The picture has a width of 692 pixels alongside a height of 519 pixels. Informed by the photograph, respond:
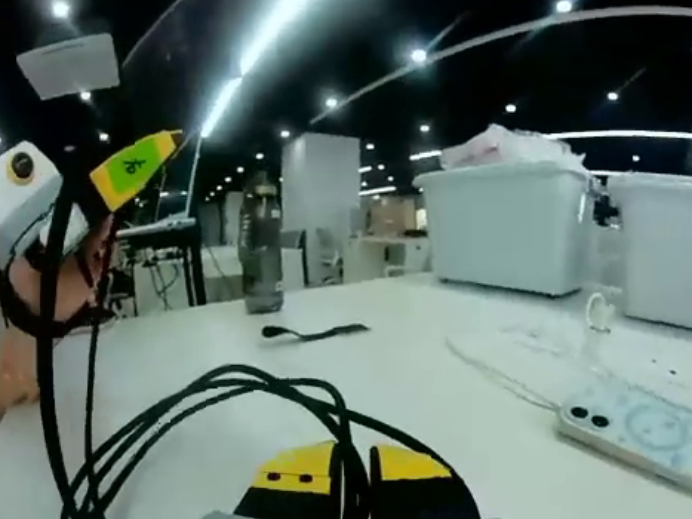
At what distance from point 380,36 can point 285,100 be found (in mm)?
1864

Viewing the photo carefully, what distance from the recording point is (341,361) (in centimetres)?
31.8

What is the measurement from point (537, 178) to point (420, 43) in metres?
3.226

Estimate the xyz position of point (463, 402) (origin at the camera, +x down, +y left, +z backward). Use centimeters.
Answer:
(11.2, -9.2, -21.6)

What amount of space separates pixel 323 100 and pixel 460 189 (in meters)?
4.199

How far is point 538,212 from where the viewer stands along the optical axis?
0.531 metres

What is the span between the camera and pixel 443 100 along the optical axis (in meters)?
4.037

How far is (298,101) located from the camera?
4.194 m

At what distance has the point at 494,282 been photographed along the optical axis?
653mm

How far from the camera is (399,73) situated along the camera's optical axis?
317.3 centimetres

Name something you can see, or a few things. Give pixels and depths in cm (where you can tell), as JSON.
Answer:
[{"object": "phone", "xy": [645, 433]}, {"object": "table", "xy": [467, 426], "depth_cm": 18.3}, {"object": "dark bottle", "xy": [261, 248], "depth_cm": 51.1}, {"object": "black strap", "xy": [344, 329], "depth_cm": 41.4}, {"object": "cable", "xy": [224, 383]}]

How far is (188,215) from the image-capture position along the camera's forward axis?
0.690m

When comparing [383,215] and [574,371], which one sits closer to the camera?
[574,371]

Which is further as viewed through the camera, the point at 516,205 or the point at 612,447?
the point at 516,205

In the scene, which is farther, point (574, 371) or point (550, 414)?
point (574, 371)

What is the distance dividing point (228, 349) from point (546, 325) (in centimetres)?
43.9

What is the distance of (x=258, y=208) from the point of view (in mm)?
505

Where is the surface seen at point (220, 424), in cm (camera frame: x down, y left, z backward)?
(12.0, 9.7, -19.7)
